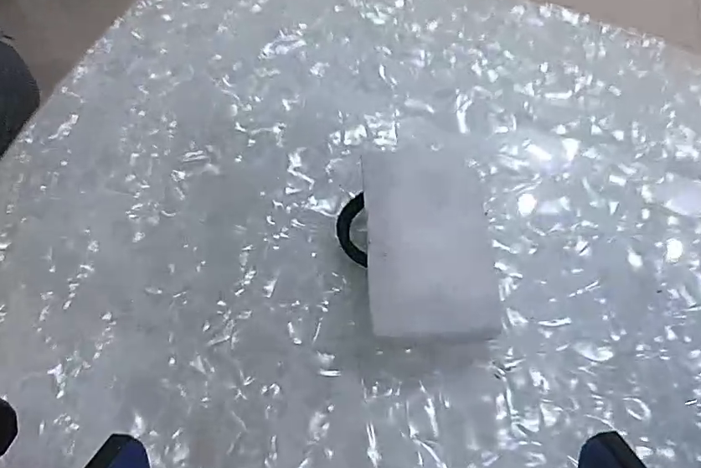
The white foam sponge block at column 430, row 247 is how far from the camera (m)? Looks like 0.23 metres.
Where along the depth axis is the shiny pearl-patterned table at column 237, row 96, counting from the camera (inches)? Around 13 inches.
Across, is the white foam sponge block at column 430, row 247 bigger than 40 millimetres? Yes.
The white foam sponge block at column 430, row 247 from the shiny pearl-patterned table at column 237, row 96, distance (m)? approx 0.18 metres
